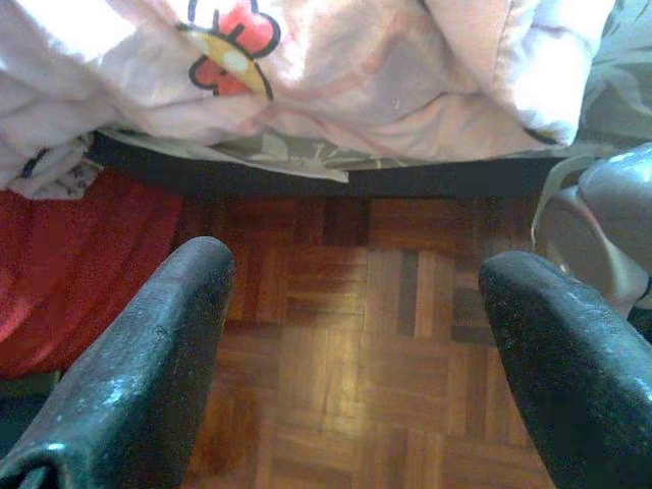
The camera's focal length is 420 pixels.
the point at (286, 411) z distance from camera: 642 mm.
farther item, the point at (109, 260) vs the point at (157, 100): The point at (109, 260).
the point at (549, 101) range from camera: 182 mm.
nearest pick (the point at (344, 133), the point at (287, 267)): The point at (344, 133).
